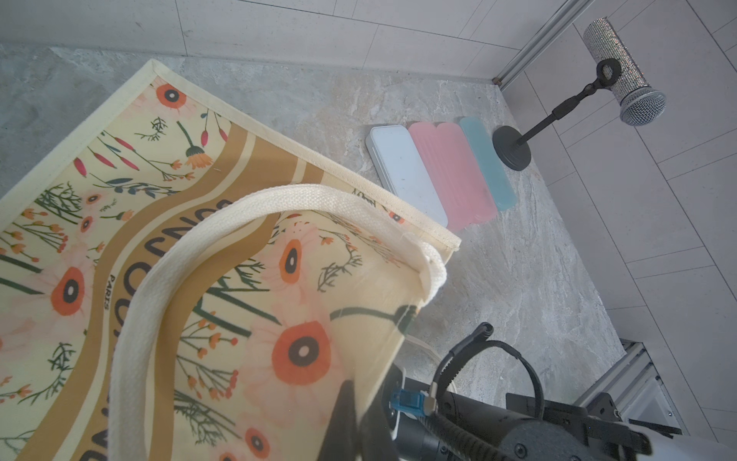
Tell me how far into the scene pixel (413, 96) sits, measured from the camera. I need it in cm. 56.5 centimeters.
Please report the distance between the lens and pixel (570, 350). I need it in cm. 52.3 centimeters.
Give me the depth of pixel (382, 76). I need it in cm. 54.4 centimeters.
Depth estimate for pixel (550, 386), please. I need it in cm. 47.3 centimeters.
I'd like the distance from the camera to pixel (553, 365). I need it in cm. 49.2 centimeters.
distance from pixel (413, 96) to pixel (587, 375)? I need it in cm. 65.2 centimeters.
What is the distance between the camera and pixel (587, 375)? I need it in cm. 51.9 centimeters.
